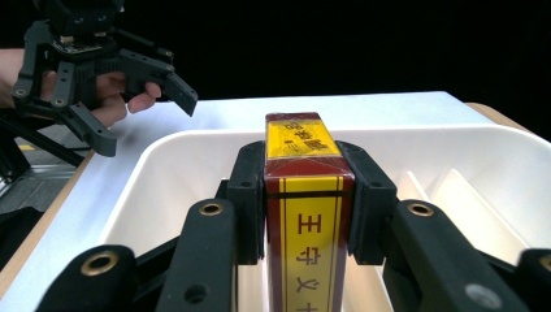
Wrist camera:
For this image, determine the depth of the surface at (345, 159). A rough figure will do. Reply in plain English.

The surface at (345, 159) appears at a camera distance of 8cm.

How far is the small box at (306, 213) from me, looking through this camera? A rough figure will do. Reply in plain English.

The small box at (306, 213) lies at roughly 8cm from the camera.

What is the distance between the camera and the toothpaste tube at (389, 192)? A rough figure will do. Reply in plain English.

I can't spot any toothpaste tube.

